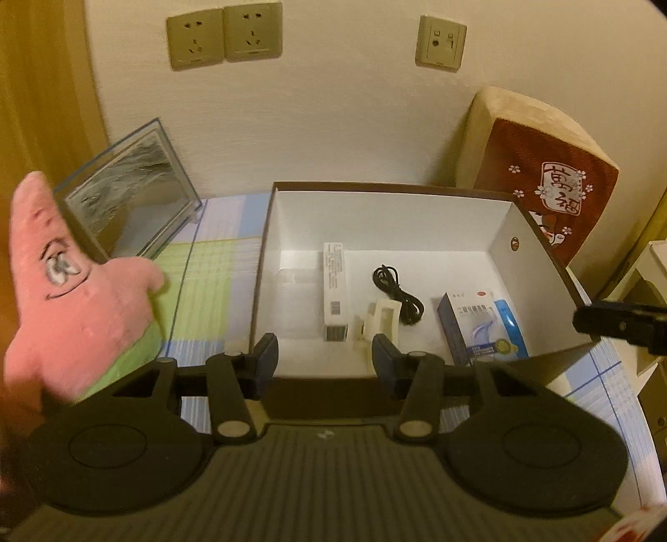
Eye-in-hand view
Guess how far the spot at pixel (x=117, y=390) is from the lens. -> 2.6 in
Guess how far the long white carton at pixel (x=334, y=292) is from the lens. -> 13.9 in
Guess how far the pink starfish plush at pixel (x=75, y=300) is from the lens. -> 8.1 in
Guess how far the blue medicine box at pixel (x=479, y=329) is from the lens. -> 12.6 in
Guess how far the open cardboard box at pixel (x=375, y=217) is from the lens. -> 15.9 in
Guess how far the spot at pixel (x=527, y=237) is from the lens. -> 14.1 in
